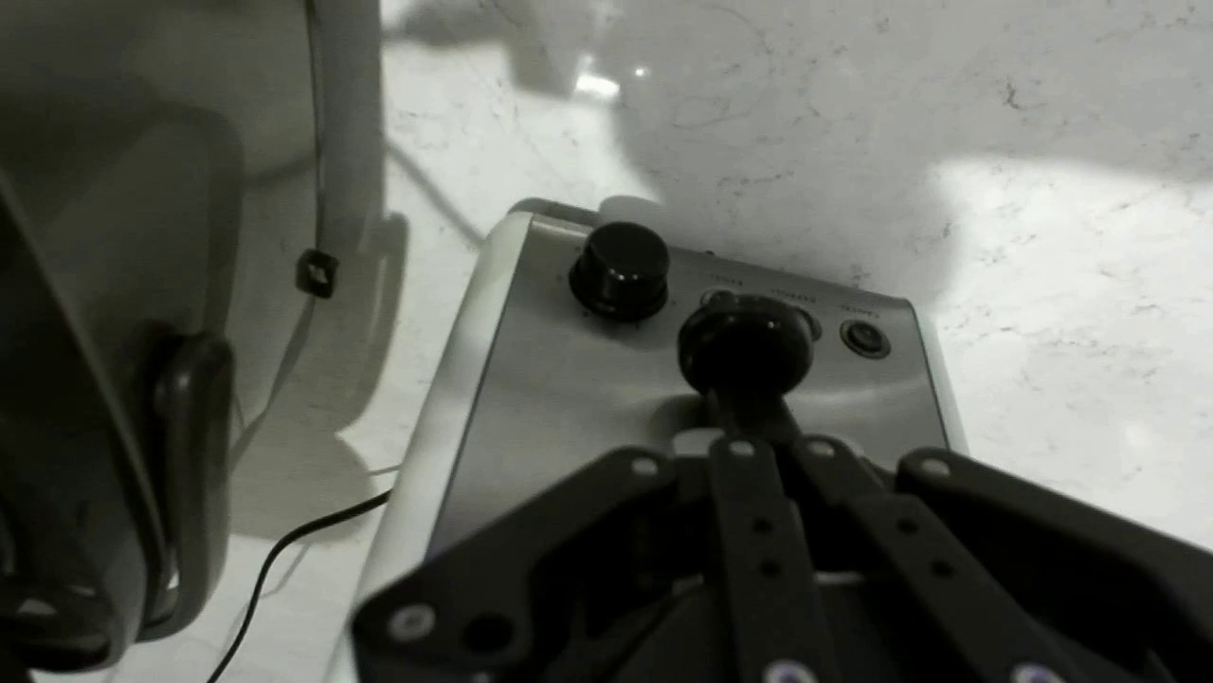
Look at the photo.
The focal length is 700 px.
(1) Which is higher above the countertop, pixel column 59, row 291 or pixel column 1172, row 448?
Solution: pixel column 59, row 291
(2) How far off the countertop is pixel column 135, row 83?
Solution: around 10.8cm
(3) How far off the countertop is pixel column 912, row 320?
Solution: around 3.6cm
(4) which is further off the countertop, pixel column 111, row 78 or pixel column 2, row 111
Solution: pixel column 2, row 111
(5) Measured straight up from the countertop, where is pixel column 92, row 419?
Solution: around 14.1cm
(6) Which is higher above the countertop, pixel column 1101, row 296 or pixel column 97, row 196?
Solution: pixel column 97, row 196
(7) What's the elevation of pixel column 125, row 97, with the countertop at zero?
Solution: around 11.1cm
